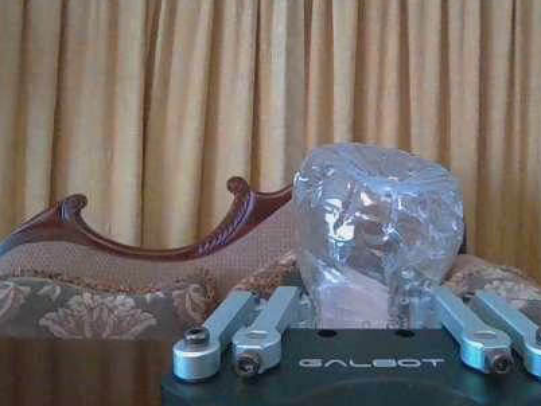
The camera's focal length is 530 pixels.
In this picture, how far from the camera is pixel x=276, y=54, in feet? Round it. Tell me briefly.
Looking through the camera, pixel x=276, y=54 is about 8 ft away.
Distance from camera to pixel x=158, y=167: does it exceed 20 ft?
No
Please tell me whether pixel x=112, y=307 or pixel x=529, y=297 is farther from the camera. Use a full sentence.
Between pixel x=112, y=307 and pixel x=529, y=297, the one lying at greater depth is pixel x=112, y=307.
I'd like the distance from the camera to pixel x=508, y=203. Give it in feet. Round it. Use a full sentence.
The distance between the camera and pixel x=508, y=203 comes out to 8 ft.
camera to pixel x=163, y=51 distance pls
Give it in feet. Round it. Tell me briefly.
From the lens, pixel x=163, y=51 is about 8 ft away.
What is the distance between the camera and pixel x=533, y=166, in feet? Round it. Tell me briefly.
Looking through the camera, pixel x=533, y=166 is about 8 ft away.
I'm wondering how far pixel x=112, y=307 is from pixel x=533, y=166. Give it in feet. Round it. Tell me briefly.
As the crow flies, pixel x=533, y=166 to pixel x=112, y=307 is 6 ft.
